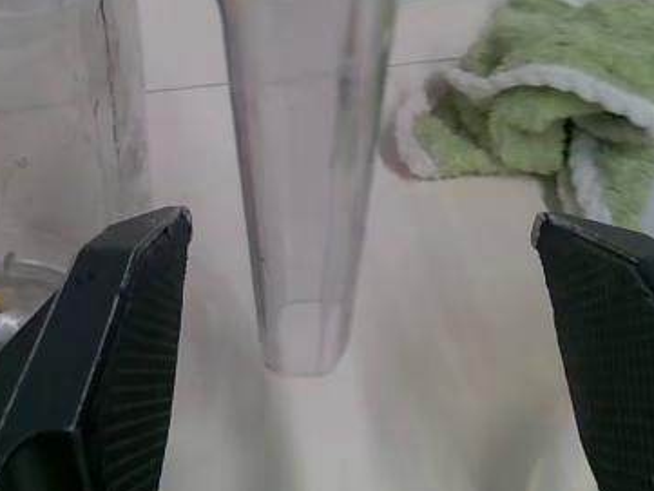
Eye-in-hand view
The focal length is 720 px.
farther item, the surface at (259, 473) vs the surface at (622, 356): the surface at (259, 473)
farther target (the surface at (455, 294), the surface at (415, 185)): the surface at (415, 185)
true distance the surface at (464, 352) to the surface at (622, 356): 16 cm
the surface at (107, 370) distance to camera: 6 cm
